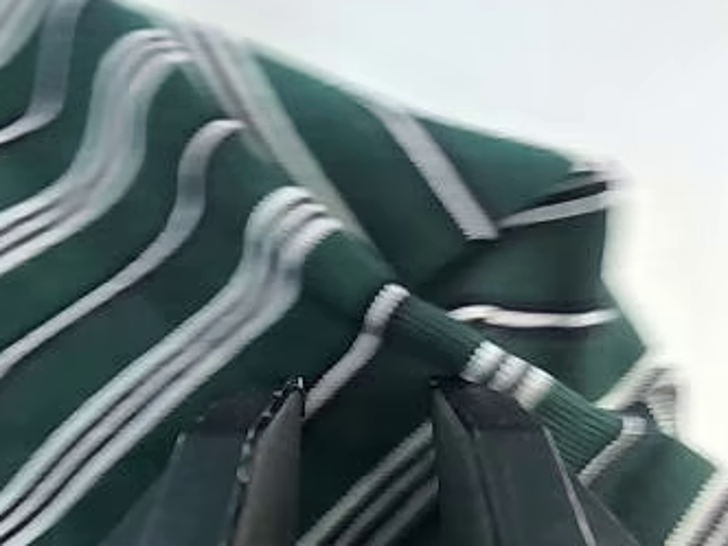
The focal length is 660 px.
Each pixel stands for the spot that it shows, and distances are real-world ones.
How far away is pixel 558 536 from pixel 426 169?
74mm

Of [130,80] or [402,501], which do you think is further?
[130,80]

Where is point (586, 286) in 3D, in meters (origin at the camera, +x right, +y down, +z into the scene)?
(0.038, 0.003, 0.115)

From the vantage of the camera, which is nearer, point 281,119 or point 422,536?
point 422,536

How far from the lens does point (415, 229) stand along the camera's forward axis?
116 mm

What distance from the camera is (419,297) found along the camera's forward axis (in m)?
0.11

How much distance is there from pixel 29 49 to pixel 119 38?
3.0 cm

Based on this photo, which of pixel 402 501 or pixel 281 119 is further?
pixel 281 119

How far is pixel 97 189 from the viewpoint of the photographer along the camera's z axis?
137 mm

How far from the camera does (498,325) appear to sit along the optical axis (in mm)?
109

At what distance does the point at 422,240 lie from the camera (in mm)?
115

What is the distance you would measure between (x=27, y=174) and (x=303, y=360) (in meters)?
0.08

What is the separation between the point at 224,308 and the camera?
11.5 cm

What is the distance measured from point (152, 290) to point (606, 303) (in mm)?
81

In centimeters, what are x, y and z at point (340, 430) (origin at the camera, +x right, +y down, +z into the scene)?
(-0.4, 2.5, 10.2)

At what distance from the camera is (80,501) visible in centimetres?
10.5

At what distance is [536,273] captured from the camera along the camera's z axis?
0.11m

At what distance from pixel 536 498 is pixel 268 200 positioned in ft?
0.24

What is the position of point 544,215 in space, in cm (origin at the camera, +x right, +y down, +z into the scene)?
(3.0, -0.9, 11.5)

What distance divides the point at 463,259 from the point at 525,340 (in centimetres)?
1.7

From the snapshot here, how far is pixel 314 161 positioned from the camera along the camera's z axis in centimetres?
12.5
